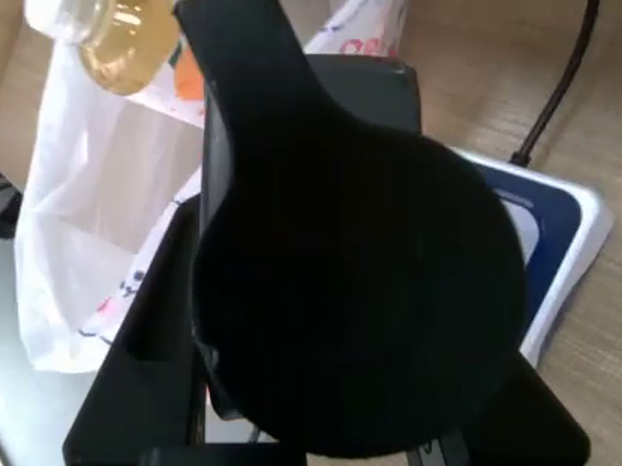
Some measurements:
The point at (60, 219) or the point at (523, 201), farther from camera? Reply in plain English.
The point at (60, 219) is deeper.
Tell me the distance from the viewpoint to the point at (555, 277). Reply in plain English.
Around 216mm.
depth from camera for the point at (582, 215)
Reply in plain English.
About 210mm from the camera.
